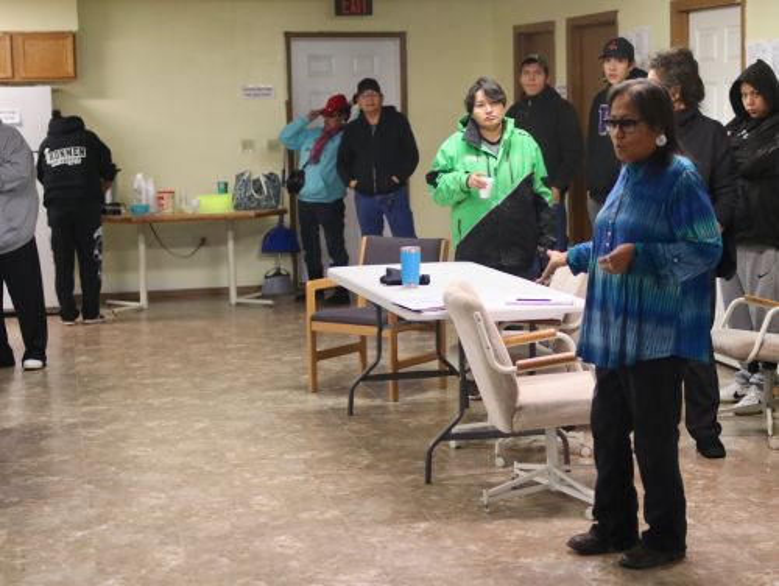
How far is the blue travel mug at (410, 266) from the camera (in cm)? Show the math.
Edge pixels: (410, 245), (410, 287)
Physical size ~ 17.4 cm
Size in pixels = 287 - 245 = 42 px
Focal length ~ 1370 px
Depth = focal length * physical size / size in pixels = 1370 * 17.4 / 42 = 567.6 cm
